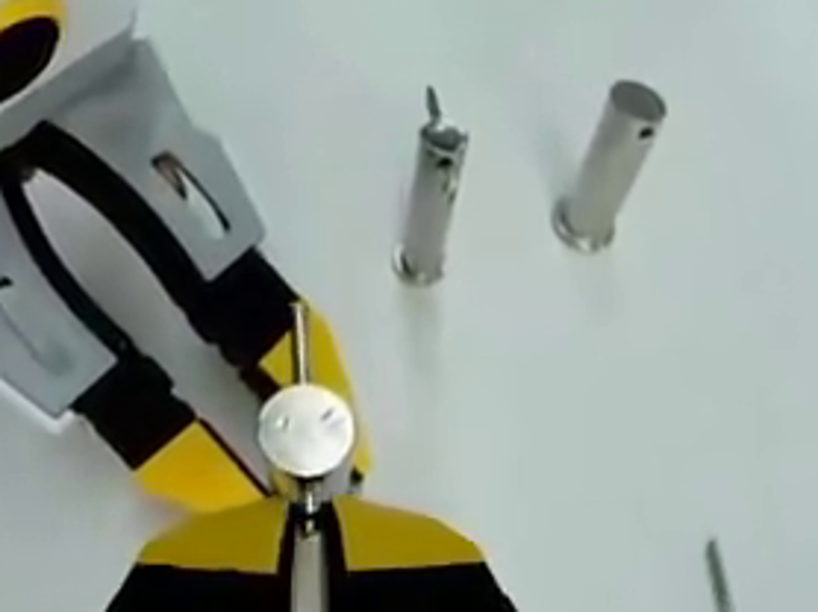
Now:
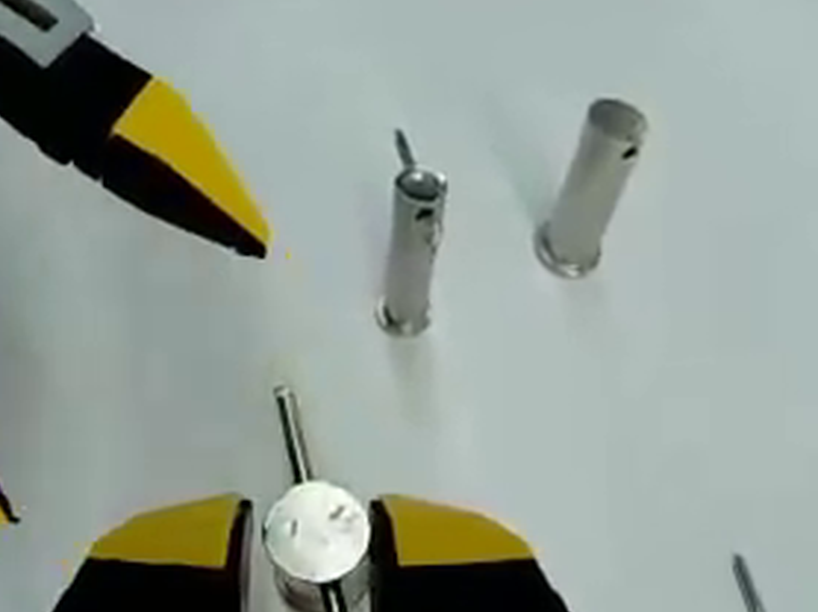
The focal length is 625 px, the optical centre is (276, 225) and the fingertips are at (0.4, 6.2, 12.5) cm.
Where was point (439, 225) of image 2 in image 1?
[457, 175]
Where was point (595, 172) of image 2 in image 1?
[613, 150]
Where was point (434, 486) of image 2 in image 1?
[428, 434]
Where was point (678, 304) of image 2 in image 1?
[683, 291]
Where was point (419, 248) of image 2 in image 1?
[437, 198]
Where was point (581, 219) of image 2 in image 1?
[597, 195]
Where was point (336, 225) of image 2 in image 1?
[368, 177]
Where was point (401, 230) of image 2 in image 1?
[422, 180]
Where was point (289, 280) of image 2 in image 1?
[316, 221]
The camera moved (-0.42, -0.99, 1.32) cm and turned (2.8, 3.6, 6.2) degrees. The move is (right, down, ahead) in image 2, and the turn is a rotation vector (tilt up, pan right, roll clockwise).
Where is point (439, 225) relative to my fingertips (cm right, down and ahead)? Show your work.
Same point in image 1: (457, 175)
Lens distortion: small
Without the rotation = (457, 175) rotated by (-2.8, -3.6, -6.2) degrees = (410, 189)
Parallax in y = 189 - 225 = -36 px
Pixels from centre = 189 - 225 = -36 px
Depth = (focal length * move down - pixels from centre * move ahead) / parallax = (625 * (-0.99) - (-36) * 1.32) / (-36) = (-618.75 - (-47.52)) / (-36) = -571.23 / (-36) = 15.9 cm
Right of the camera = (x - centre x) * depth / focal length = (439 - 276) * 15.9 / 625 = 4.1 cm
Down from the camera = (y - centre y) * depth / focal length = (225 - 225) * 15.9 / 625 = 0.0 cm
From the fingertips = (right, down, depth) - fingertips = (4.1, 0.0, 15.9) - (0.4, 6.2, 12.5) = (3.7, -6.2, 3.4) cm
If I closed now, would that point be between the fingertips? no
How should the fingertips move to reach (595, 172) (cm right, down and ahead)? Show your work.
Same point in image 1: (613, 150)
Lens distortion: too large to triangulate
Depth ≈ 17.1 cm
Right of the camera ≈ 9.6 cm
Down from the camera ≈ -1.6 cm
From the fingertips = (right, down, depth) - fingertips = (9.6, -1.6, 17.1) - (0.4, 6.2, 12.5) = (9.2, -7.8, 4.6) cm
If I closed now, would that point be between the fingertips? no
